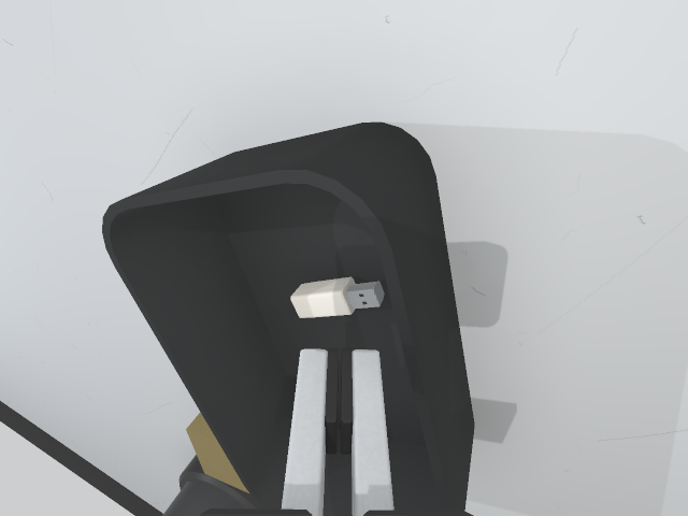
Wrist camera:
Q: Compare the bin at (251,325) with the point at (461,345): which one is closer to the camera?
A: the point at (461,345)
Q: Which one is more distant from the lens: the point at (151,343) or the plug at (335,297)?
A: the point at (151,343)
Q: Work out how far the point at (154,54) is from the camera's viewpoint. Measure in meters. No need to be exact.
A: ~0.14 m
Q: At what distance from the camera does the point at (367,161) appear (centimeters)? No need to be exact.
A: ~9 cm
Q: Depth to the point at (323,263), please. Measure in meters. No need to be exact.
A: ~0.15 m
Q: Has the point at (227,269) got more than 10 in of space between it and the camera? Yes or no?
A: no
